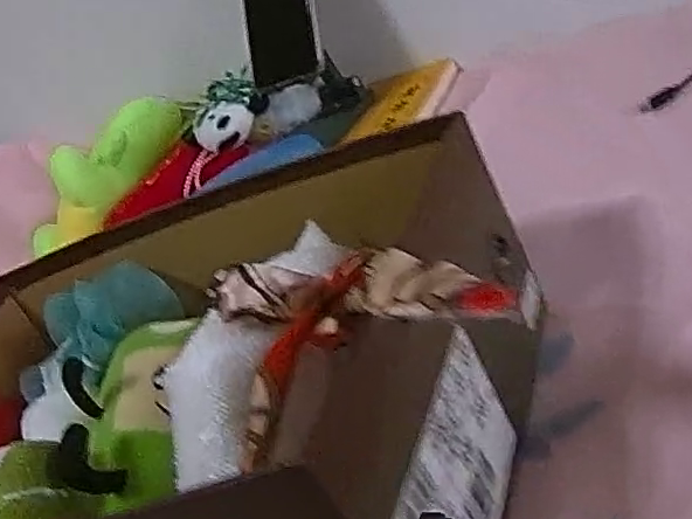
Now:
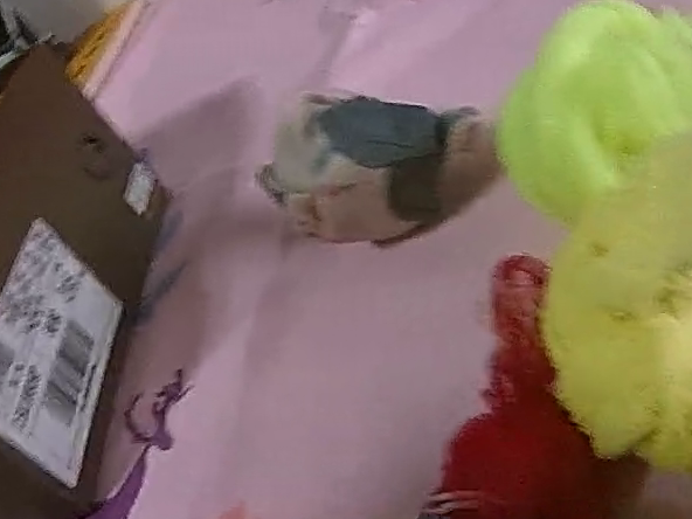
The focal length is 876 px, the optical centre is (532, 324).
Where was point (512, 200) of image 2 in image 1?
out of view
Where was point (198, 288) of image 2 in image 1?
[619, 441]
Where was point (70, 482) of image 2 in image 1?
out of view
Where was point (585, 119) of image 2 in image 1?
out of view
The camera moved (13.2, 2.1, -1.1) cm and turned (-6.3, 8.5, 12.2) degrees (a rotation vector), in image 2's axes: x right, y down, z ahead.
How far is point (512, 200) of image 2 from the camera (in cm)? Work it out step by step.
Match in image 1: out of view, so can't triangulate
Depth by eye: about 30.0 cm
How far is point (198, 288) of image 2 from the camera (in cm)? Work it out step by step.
Match in image 1: (619, 441)
Lens distortion: too large to triangulate
Depth by eye: about 35.6 cm
